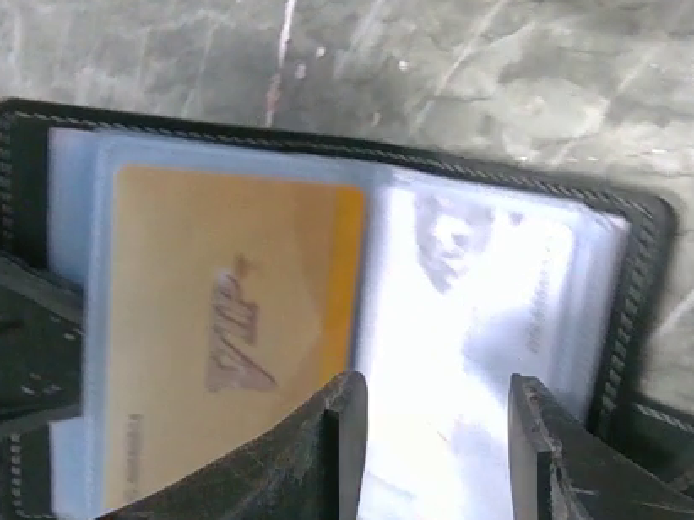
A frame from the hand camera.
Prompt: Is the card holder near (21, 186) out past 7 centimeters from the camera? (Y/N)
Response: Y

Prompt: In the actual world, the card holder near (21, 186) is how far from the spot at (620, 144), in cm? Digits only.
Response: 12.5

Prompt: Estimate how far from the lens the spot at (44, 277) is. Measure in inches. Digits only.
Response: 6.5

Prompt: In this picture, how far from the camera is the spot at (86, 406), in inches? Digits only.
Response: 6.7

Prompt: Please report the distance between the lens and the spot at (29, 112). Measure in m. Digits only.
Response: 0.164

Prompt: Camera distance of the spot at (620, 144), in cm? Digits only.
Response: 14.4

